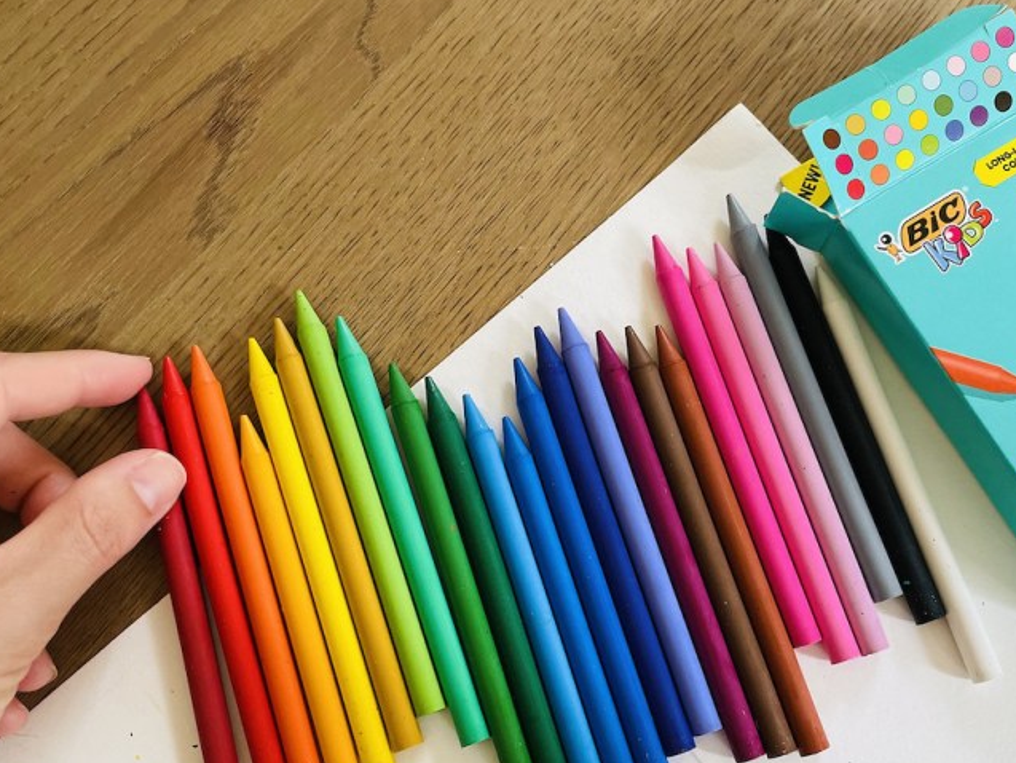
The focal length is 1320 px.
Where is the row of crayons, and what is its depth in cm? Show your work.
Location: (546, 551)
Edge pixels: (176, 615), (916, 487)
Size in pixels = √((916 − 176)² + (615 − 487)²) = 751 px
Physical size ≈ 14.6 cm
Distance from the camera = focal length × physical size ÷ size in pixels = 1320 × 14.6 ÷ 751 = 25.7 cm
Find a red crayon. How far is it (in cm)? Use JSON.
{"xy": [198, 652], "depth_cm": 25.2}
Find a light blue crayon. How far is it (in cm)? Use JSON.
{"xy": [582, 652], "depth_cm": 25.3}
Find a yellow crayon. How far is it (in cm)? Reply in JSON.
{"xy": [311, 653], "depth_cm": 25.2}
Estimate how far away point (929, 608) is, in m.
0.26
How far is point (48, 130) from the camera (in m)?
0.27
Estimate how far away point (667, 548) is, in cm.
25.8
